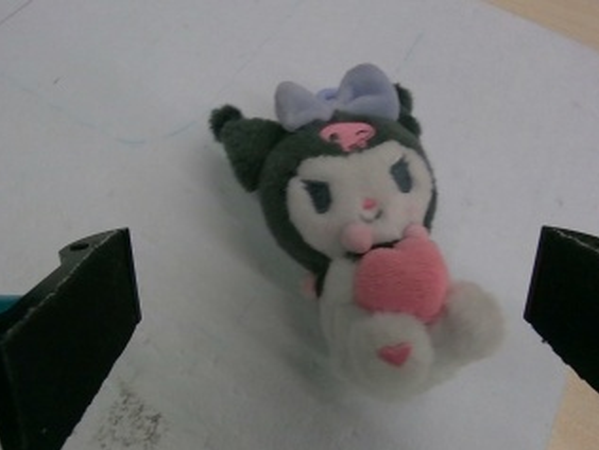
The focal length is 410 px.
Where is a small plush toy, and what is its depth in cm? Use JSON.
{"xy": [333, 163], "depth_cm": 13.6}
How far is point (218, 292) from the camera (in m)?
0.167
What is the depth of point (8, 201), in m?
0.179
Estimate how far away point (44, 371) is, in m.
0.062
